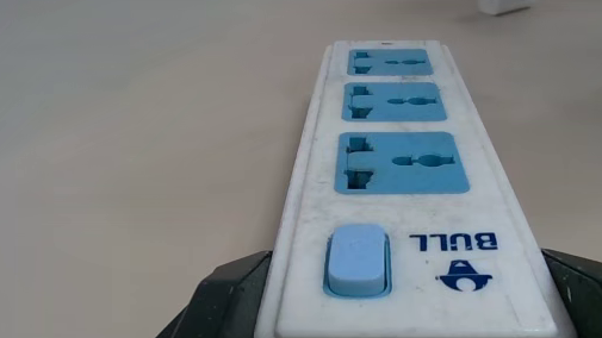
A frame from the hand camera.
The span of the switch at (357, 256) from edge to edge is 1.1 cm.
